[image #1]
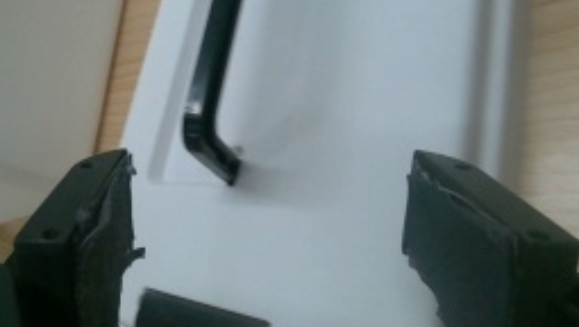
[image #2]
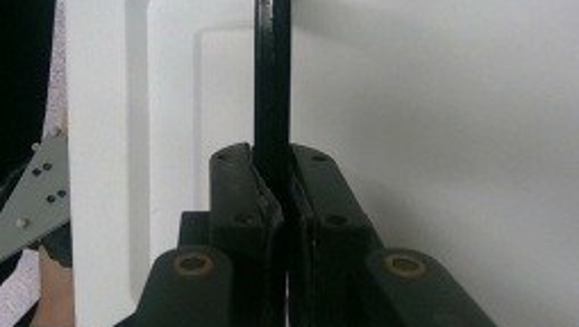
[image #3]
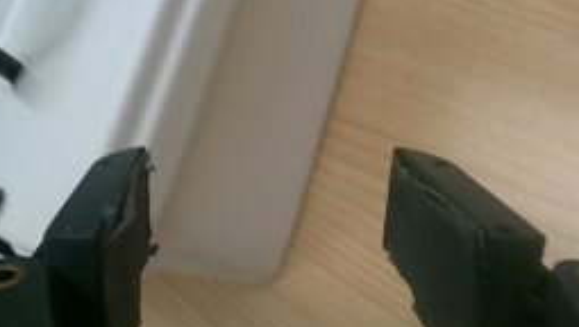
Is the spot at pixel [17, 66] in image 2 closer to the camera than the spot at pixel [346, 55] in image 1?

Nope.

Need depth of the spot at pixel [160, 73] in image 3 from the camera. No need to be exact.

0.17 m.

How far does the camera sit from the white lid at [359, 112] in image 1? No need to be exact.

0.16 m.

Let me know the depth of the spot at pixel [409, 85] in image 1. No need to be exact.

0.15 m.

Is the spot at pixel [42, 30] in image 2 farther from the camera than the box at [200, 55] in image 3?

Yep.

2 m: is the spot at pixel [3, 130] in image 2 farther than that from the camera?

Nope.

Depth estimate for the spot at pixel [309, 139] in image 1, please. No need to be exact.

0.17 m.

